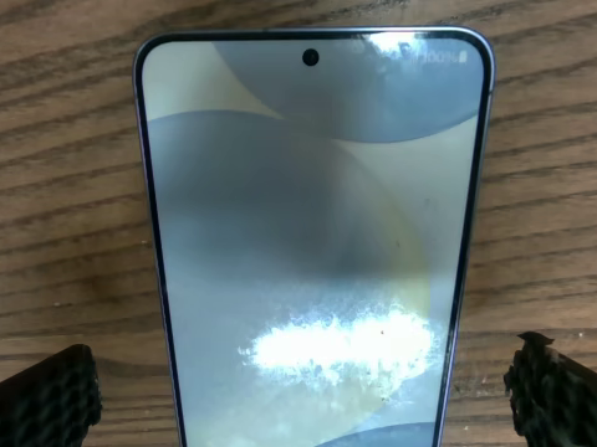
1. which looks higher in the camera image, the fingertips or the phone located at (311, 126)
the phone located at (311, 126)
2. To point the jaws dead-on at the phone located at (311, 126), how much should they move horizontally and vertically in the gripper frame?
0.2 inches to the right, then 2.1 inches up
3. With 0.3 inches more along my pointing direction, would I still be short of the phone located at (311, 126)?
yes
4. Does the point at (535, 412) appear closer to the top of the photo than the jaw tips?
no
